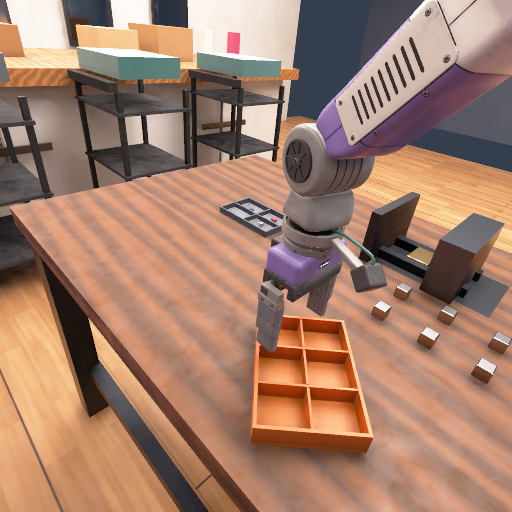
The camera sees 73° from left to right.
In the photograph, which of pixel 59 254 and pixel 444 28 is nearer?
pixel 444 28

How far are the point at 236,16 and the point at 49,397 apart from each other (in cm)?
446.4

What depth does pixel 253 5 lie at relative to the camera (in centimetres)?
421.6

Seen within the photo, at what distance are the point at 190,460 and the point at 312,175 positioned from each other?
1.071 metres

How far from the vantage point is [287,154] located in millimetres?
344

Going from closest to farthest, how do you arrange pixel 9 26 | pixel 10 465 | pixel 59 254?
pixel 59 254 < pixel 10 465 < pixel 9 26

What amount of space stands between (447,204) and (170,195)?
2876 millimetres

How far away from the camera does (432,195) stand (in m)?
3.206

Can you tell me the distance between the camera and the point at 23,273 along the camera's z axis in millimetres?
1778

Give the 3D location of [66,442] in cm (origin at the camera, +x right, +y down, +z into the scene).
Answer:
(-59.9, 59.0, 109.3)

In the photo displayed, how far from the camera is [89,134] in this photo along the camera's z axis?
1.957 m

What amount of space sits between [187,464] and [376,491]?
0.885 meters

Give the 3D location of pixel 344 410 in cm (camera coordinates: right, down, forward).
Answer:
(10.8, 18.9, 42.3)

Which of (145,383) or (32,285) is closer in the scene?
(145,383)

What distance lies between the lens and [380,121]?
0.813 ft

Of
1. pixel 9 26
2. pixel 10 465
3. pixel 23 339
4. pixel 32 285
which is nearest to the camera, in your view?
pixel 10 465

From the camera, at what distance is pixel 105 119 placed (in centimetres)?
215.6

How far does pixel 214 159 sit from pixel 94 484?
241.2 cm

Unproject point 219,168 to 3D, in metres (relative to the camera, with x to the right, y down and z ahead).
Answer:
(-0.120, -0.287, 1.135)

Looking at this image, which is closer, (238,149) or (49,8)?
(238,149)

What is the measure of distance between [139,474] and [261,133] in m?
2.797

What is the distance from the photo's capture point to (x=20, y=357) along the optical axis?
1.347 m

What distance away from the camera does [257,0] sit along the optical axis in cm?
422.4
